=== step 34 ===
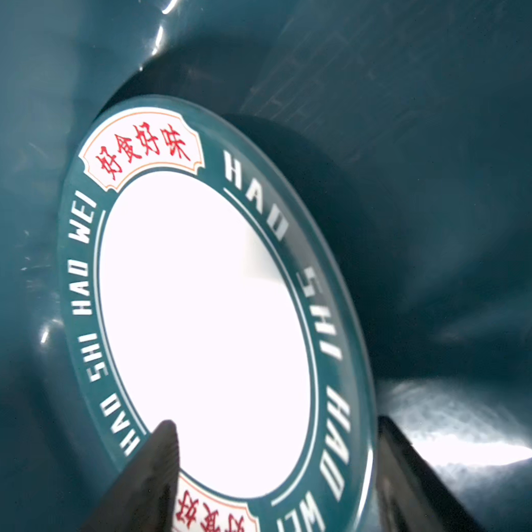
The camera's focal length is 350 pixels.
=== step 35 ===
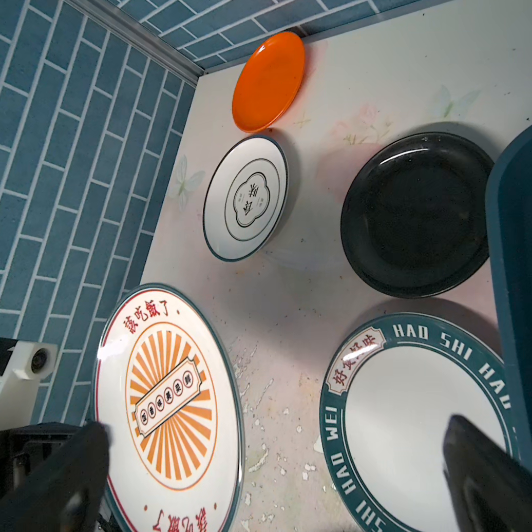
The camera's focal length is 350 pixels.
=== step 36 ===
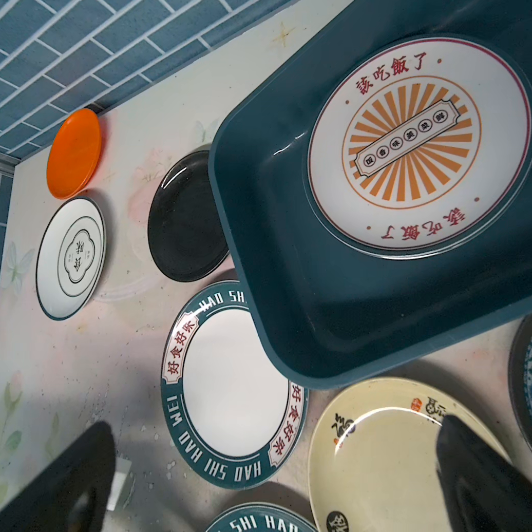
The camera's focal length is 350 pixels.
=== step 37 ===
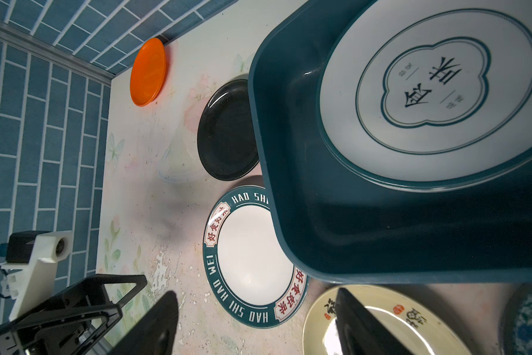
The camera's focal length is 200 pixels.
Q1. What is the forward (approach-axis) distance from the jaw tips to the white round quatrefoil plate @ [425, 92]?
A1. About 12.8 centimeters

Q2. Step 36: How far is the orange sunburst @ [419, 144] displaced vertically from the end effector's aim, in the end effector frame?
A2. Up by 2.2 centimeters

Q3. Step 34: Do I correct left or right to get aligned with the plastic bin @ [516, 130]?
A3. Right

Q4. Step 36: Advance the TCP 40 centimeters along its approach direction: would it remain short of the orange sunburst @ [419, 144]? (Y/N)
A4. N

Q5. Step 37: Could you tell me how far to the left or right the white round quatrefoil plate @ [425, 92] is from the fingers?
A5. Right by 15.4 centimeters

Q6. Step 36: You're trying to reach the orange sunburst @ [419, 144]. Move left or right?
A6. Right

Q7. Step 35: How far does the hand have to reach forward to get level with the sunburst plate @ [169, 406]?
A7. About 11.7 centimeters

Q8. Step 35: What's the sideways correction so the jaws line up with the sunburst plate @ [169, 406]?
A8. Left by 7.2 centimeters

